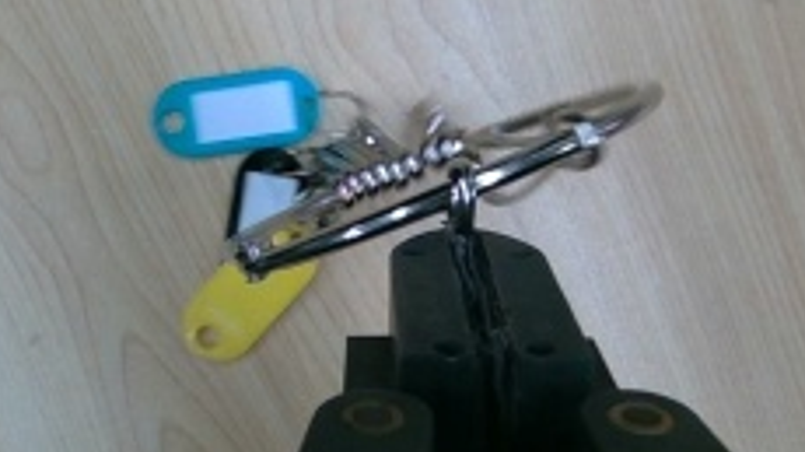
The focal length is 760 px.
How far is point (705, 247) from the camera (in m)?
0.227
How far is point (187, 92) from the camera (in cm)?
21.0
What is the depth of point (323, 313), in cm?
22.2
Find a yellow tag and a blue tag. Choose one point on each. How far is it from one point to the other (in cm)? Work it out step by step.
Yellow tag: at (232, 310), depth ≈ 21.5 cm
Blue tag: at (239, 113), depth ≈ 20.9 cm
Offset in the image plane ≈ 5.5 cm
Depth offset = 21.5 - 20.9 = 0.6 cm
Distance = √(offset in the image plane² + depth offset²) = √(5.5² + 0.6²) = 5.5 cm
